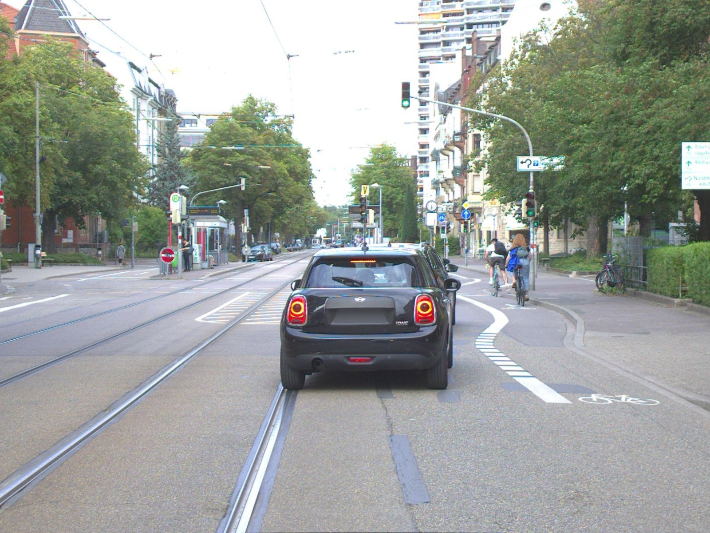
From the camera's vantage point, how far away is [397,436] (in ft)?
38.9

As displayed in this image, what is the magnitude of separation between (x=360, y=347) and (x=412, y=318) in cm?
57

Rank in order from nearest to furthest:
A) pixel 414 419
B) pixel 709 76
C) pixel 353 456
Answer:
pixel 353 456, pixel 414 419, pixel 709 76

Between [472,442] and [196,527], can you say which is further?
[472,442]

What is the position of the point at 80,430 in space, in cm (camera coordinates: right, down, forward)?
(-220, 131, 1224)

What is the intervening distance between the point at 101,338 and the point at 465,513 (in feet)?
53.1

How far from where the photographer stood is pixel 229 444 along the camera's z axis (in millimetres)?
11469

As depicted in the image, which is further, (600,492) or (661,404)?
(661,404)

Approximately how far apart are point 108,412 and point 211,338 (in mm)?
10468

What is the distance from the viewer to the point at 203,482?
31.9 ft

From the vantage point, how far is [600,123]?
118ft

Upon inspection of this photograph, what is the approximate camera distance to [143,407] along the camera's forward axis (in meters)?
14.4

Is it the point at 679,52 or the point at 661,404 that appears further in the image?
the point at 679,52

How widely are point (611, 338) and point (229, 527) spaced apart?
16.2 metres

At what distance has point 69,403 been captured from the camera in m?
14.5

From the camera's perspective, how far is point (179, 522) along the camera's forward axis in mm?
8374

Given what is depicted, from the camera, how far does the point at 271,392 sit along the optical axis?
50.4ft

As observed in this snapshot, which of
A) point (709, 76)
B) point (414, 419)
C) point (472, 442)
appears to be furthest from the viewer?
point (709, 76)

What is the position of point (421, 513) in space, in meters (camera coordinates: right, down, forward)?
(0.38, 1.40, 8.72)

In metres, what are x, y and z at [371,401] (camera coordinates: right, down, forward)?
(0.16, 1.28, 14.52)

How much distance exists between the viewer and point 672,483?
9964 millimetres

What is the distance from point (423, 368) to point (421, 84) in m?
33.7

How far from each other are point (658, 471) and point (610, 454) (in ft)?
2.56
